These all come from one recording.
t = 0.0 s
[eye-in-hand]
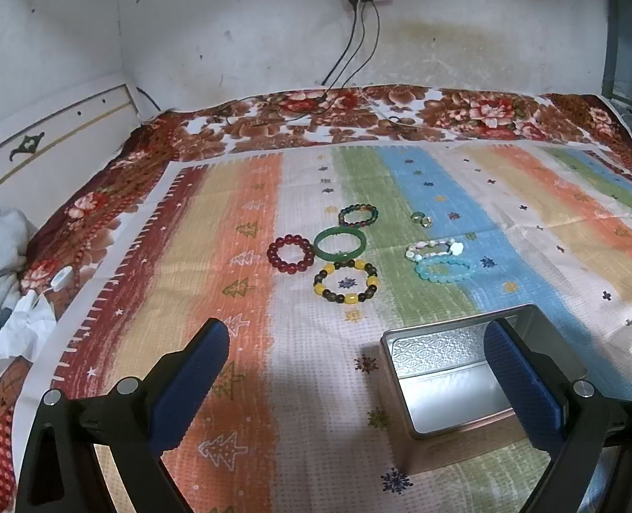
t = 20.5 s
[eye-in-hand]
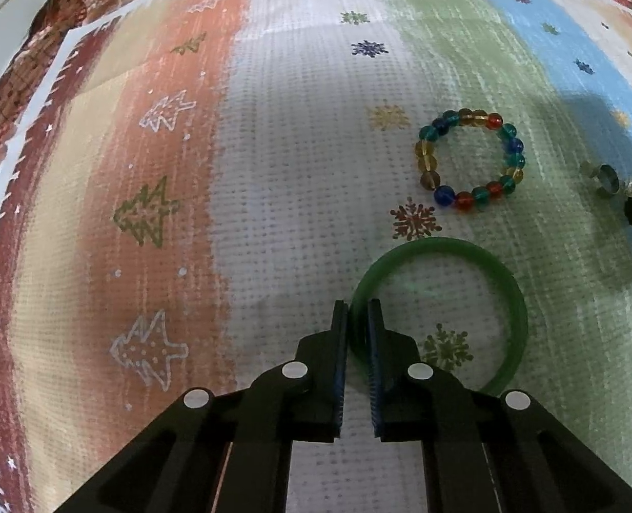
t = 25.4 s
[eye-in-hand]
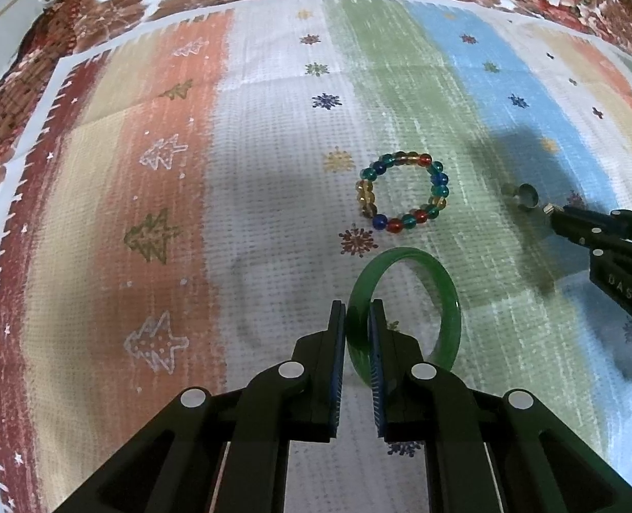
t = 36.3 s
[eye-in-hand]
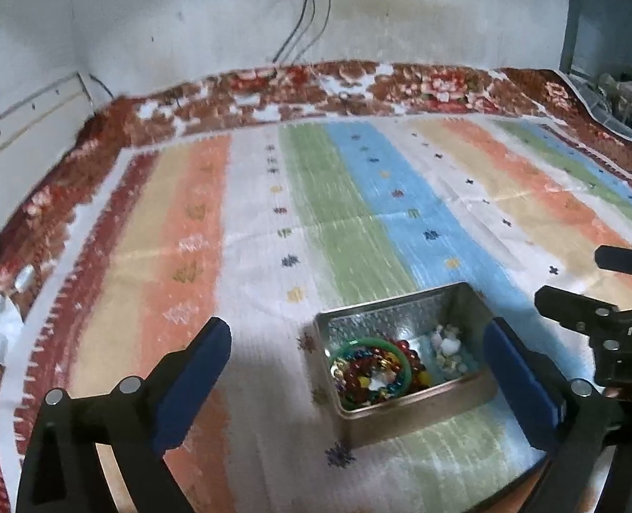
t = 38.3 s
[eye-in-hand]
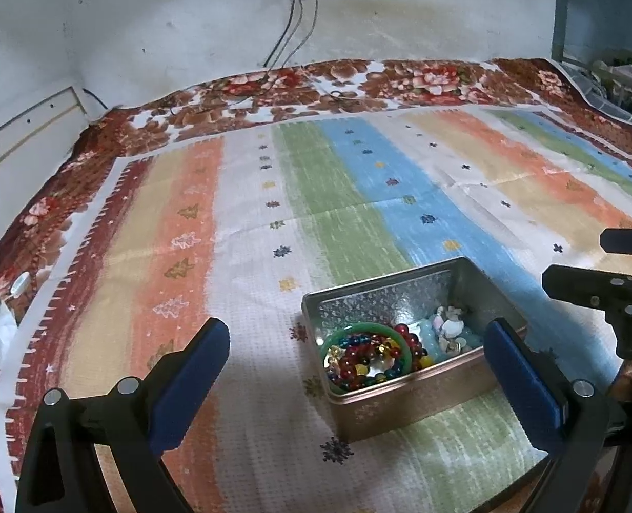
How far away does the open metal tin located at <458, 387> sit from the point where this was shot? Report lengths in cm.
Around 18.4 centimetres.

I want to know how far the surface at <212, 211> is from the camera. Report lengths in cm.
Around 46.1 centimetres.

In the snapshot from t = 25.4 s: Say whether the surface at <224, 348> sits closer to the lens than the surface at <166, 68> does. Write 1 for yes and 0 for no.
1

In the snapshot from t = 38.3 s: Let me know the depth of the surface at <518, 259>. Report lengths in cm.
Around 31.0 centimetres.

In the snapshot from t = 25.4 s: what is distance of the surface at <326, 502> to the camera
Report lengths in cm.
Around 12.6 centimetres.

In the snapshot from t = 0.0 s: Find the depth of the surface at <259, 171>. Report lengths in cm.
Around 66.2 centimetres.

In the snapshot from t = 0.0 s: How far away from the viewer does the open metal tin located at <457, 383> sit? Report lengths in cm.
Around 24.7 centimetres.

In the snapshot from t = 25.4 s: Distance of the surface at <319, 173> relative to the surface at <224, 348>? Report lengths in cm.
Around 12.5 centimetres.

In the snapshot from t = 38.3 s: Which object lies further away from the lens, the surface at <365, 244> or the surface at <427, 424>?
The surface at <365, 244>.

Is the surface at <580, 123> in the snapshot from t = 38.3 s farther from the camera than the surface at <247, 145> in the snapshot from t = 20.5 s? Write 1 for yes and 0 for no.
1

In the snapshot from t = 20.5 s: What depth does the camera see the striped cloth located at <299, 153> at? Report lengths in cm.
Around 14.9 centimetres.

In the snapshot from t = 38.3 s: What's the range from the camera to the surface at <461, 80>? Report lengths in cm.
Around 88.8 centimetres.

